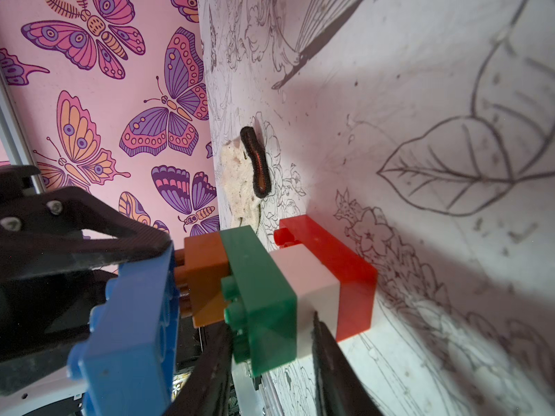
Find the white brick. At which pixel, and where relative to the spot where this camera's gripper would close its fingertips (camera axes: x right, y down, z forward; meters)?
(305, 285), offset (0.012, -0.021, -0.004)

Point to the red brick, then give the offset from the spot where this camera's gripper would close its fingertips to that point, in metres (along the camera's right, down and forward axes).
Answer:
(347, 281), offset (0.030, -0.022, -0.002)

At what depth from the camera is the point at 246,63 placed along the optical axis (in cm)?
22.2

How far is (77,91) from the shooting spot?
0.473m

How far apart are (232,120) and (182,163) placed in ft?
1.144

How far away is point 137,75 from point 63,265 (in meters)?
0.544

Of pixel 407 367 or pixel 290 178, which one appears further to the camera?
pixel 290 178

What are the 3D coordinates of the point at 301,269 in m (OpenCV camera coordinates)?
(0.010, 0.024, 0.101)

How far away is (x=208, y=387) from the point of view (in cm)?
6.5

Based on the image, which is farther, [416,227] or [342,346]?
[342,346]

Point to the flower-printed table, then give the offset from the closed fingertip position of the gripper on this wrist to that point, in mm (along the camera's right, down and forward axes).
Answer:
[485,306], offset (58, -24, -31)

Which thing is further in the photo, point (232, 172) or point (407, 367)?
point (232, 172)

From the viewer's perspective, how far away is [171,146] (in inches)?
22.64

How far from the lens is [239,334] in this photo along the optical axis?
88 millimetres

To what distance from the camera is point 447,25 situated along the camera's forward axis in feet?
0.206

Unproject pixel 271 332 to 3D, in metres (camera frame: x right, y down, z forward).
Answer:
(-0.003, 0.042, 0.086)

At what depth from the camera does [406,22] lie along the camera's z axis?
0.073 meters

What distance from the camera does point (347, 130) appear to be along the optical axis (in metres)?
0.105

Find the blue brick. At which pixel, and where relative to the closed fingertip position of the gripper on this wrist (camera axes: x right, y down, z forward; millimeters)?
(128, 324), offset (-48, -12, -18)

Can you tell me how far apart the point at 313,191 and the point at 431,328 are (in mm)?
82

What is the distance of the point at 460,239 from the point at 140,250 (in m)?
0.126
